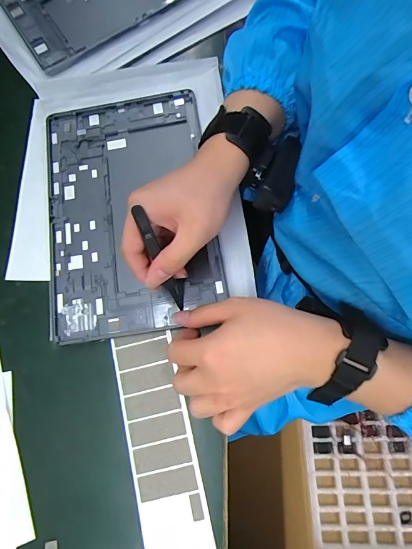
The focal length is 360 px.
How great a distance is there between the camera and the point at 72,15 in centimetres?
41.4

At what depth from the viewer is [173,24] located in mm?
408

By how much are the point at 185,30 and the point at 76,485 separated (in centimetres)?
48.8

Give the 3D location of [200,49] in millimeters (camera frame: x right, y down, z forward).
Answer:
(-7, -264, 411)

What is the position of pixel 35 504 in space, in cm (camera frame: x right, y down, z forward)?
(-14.7, 19.9, 30.9)

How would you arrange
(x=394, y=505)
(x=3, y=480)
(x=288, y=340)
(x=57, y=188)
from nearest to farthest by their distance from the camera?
(x=288, y=340) → (x=3, y=480) → (x=57, y=188) → (x=394, y=505)

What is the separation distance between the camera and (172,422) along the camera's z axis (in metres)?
0.32

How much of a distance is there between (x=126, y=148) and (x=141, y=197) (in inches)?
5.82

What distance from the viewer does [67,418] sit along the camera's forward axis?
323 millimetres

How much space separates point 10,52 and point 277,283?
41.5 cm

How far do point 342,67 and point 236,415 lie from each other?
0.830 feet

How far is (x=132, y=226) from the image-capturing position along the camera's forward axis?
272 mm

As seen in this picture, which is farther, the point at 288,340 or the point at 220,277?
the point at 220,277

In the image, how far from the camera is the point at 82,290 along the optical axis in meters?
0.35

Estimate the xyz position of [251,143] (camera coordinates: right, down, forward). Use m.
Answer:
(0.039, -0.112, 0.301)

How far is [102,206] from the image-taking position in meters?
0.37

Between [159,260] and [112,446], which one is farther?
[112,446]

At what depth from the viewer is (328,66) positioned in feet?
0.72

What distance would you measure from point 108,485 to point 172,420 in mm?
77

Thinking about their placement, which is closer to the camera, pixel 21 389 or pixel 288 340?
pixel 288 340

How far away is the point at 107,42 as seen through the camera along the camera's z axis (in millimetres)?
393

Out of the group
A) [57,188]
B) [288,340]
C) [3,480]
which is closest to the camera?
[288,340]

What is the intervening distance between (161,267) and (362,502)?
2.682ft
